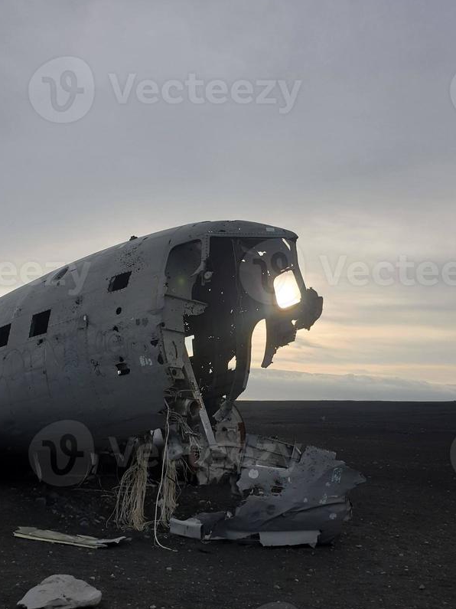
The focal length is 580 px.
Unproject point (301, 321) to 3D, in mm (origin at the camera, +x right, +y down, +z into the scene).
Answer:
(1662, 383, 13174)

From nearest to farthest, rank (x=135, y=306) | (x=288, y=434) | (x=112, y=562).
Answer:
1. (x=112, y=562)
2. (x=135, y=306)
3. (x=288, y=434)

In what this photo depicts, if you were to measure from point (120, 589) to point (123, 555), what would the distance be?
5.23 feet

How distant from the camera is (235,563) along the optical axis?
933 centimetres

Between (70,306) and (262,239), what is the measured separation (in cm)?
430

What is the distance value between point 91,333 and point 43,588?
4.94 m

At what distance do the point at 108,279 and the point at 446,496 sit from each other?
10.6 m

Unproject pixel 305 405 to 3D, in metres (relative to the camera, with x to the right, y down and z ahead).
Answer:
(10.17, 13.21, 76.23)

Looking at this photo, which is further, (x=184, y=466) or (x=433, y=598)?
(x=184, y=466)

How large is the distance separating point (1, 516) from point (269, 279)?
7.46 metres

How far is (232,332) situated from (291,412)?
43.4 m

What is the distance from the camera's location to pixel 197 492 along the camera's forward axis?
14279mm

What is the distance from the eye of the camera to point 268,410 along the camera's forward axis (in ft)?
196

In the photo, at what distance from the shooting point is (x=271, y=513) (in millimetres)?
9935

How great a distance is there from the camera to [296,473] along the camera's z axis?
9959 millimetres

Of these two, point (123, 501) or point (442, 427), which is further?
point (442, 427)

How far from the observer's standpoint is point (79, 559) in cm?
915

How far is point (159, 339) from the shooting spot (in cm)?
1035

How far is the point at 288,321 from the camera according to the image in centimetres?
1359

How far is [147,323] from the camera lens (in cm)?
1053

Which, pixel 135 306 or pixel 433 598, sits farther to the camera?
pixel 135 306

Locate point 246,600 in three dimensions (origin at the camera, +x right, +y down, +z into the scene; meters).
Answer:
(0.25, 3.87, 7.75)

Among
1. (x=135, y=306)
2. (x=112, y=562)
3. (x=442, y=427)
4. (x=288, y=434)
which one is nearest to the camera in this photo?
(x=112, y=562)
